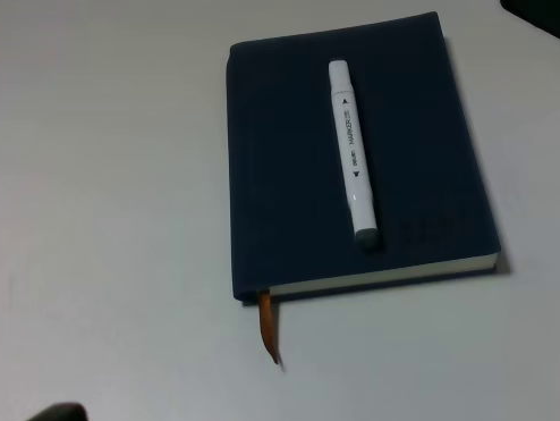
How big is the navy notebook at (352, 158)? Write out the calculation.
True size ~ 15.4 cm
Edge pixels: (230, 177), (469, 140)
Size in the image = sqrt((469 - 230)**2 + (177 - 140)**2) = 242 px
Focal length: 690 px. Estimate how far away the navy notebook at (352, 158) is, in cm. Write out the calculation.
Distance = focal length * true size / size in the image = 690 * 15.4 / 242 = 43.9 cm
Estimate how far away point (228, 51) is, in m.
0.53
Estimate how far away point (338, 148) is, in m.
0.44
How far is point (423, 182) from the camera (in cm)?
42.2
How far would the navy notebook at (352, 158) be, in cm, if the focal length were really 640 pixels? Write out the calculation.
Distance = focal length * true size / size in the image = 640 * 15.4 / 242 = 40.7 cm
